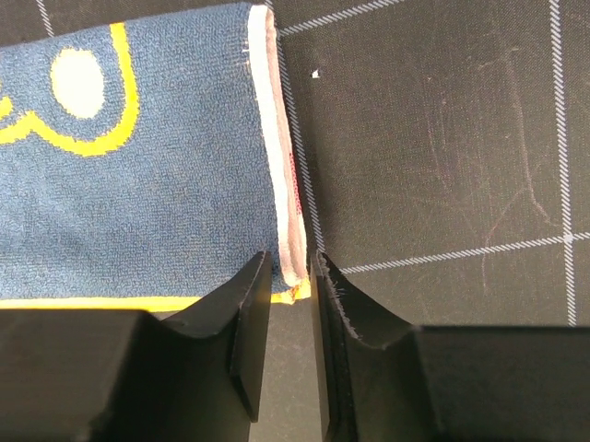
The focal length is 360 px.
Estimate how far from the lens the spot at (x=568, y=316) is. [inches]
Roughly 6.2in.
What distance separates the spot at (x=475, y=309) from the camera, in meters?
It's roughly 0.165m from the lens.
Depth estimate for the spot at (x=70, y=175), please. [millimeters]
Approximately 163mm.
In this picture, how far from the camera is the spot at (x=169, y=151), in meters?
The camera is 0.151m from the spot at (x=169, y=151).
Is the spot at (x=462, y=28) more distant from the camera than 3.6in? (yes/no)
Yes.
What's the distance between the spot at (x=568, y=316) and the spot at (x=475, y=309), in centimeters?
Estimated: 3.9cm.
